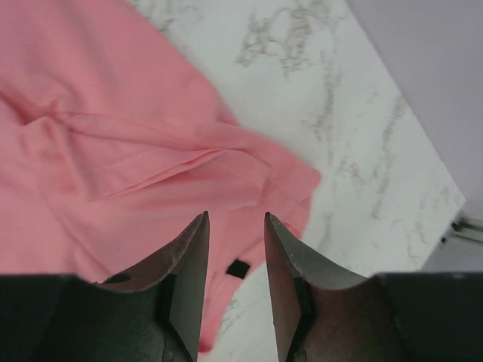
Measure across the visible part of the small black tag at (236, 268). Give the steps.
Actual size: about 1.9 cm
Edges: (230, 265), (247, 273)
Size in the image = sqrt((247 - 230)^2 + (273 - 265)^2) = 19 px
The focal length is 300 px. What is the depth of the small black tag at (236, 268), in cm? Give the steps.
Depth = focal length * actual size / size in the image = 300 * 1.9 / 19 = 30.0 cm
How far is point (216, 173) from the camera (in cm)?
27.0
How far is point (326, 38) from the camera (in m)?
0.299
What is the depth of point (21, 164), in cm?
21.2
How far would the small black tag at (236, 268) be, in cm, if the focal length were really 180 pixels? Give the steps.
Depth = focal length * actual size / size in the image = 180 * 1.9 / 19 = 18.0 cm
